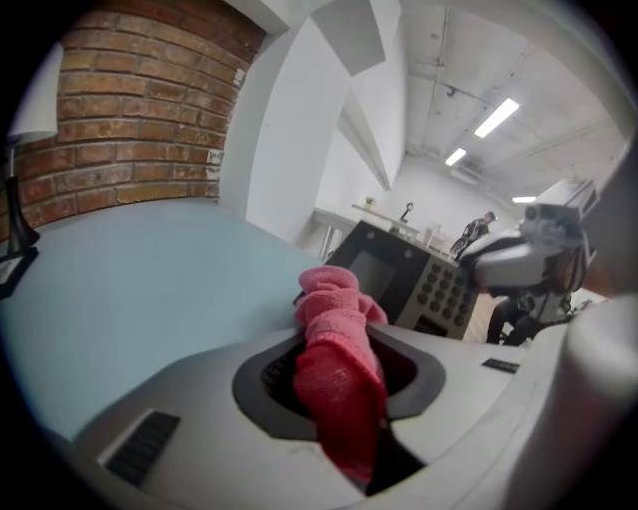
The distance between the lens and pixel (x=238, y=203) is 45.6 cm.
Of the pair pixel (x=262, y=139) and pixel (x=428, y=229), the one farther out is pixel (x=428, y=229).
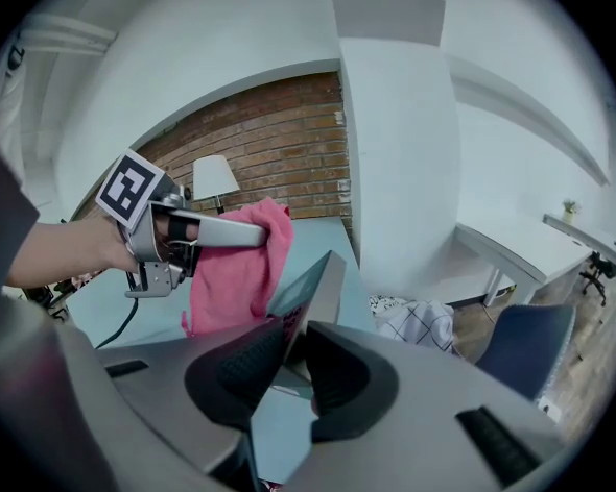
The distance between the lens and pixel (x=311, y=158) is 64.2 cm.
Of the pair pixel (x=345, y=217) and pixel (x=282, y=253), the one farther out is pixel (x=345, y=217).
